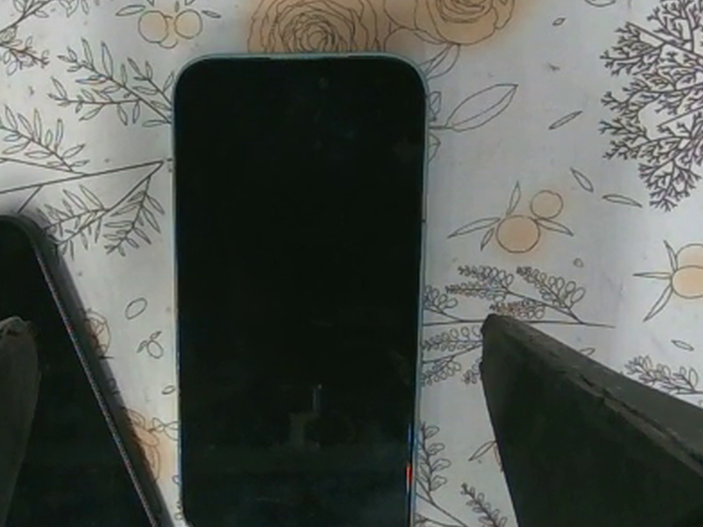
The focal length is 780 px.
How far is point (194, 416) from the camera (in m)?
0.233
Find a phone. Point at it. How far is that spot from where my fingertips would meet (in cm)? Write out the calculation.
Where the fingertips would meet: pixel (257, 335), depth ~ 14.9 cm
Phone: pixel (300, 131), depth ~ 21.3 cm
Forward = object depth - fingertip depth = 21.3 - 14.9 = 6.4 cm
Right of the fingertips ~ 1.1 cm
Down from the fingertips ~ -4.8 cm
Total distance = sqrt(forward**2 + right**2 + down**2) = sqrt(6.4**2 + 1.1**2 + (-4.8)**2) = 8.1 cm
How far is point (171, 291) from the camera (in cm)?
23.7
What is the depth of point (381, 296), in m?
0.216
